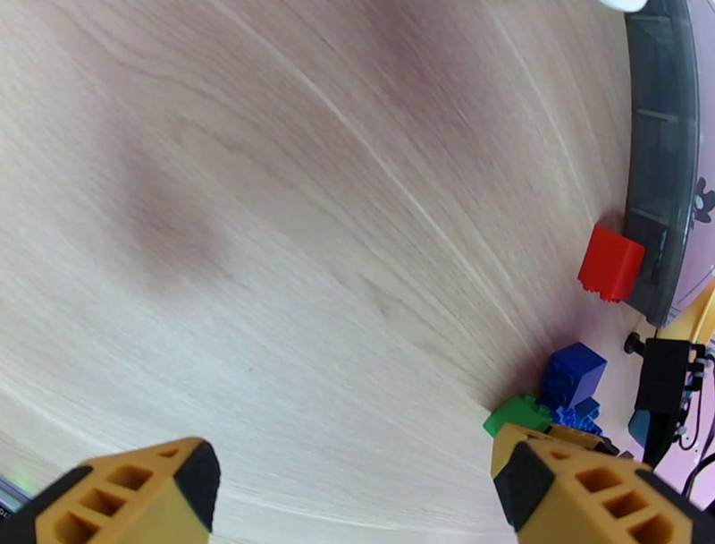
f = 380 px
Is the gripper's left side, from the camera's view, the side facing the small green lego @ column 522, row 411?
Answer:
no
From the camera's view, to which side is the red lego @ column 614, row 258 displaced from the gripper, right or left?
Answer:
right
